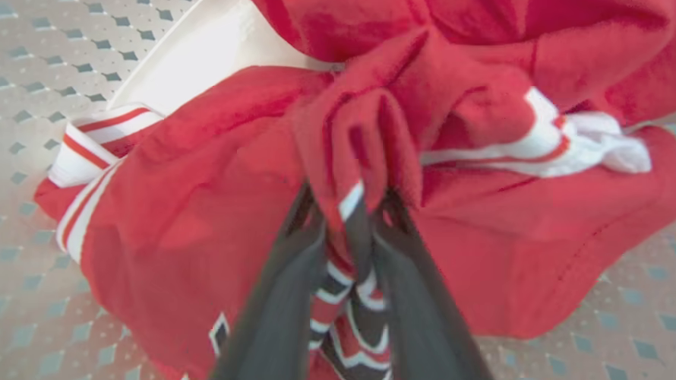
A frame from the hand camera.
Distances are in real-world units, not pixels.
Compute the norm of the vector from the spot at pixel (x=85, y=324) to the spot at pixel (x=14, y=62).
9.9 cm.

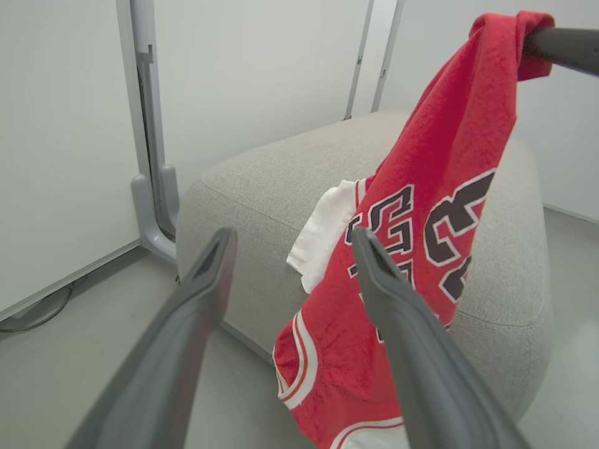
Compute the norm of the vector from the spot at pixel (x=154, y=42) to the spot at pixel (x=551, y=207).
155.8 cm.

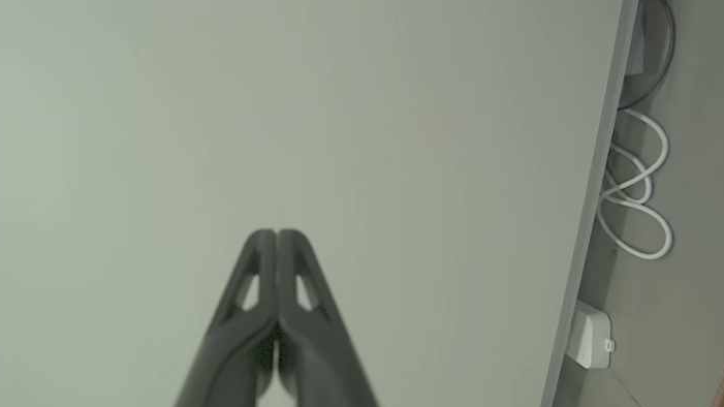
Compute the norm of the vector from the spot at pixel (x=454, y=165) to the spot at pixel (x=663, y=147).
26.9 cm.

